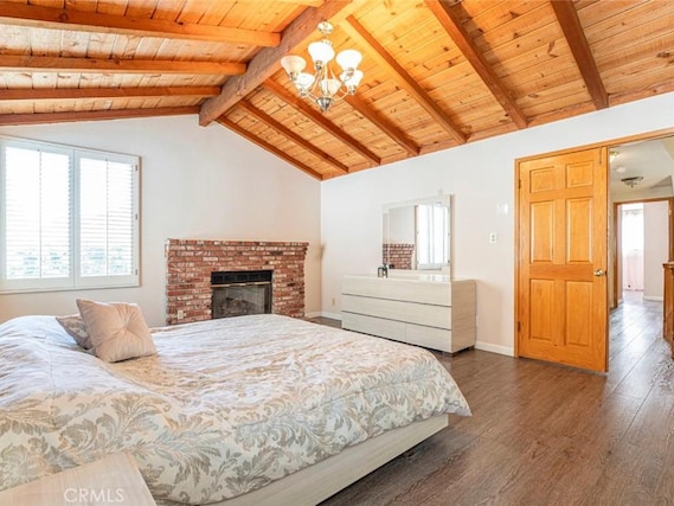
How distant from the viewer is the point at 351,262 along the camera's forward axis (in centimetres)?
601

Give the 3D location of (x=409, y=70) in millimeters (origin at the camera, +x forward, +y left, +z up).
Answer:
(3531, -709, 1781)

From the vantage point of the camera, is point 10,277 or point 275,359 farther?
point 10,277

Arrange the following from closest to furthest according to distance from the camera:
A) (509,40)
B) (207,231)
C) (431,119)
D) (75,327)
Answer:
(75,327) < (509,40) < (431,119) < (207,231)

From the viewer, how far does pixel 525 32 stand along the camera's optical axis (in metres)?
2.81

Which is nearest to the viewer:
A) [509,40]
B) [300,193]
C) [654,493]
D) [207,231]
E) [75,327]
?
[654,493]

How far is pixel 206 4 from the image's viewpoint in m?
2.75

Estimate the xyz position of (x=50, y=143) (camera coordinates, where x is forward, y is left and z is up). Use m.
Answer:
(4.11, 3.14, 1.20)

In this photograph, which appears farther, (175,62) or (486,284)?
(486,284)

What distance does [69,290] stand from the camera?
4203mm

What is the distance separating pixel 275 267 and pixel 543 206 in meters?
3.81

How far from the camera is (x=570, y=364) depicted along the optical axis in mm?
3513

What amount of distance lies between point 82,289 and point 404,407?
13.3ft

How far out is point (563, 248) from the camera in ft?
11.7

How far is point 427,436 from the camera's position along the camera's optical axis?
6.88 ft

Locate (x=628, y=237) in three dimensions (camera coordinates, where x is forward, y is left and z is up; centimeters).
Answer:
(950, -782, 42)

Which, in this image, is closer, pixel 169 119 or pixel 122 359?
pixel 122 359

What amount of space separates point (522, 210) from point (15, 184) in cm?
533

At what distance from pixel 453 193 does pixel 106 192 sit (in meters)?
4.22

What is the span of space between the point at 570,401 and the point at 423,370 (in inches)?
61.1

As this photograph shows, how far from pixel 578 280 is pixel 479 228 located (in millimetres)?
1185

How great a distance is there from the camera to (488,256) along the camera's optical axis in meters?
4.19

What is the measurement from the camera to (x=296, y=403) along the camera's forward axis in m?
1.52
